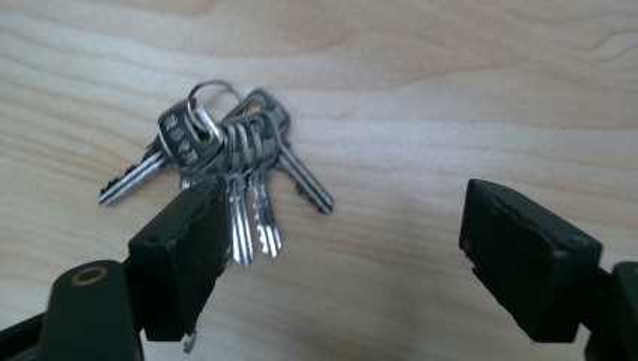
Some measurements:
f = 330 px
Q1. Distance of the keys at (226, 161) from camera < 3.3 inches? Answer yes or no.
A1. No.

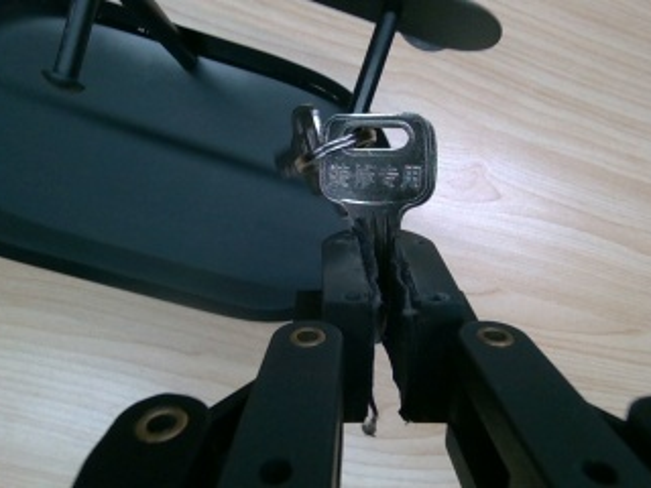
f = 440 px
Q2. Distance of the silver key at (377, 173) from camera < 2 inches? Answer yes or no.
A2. No.

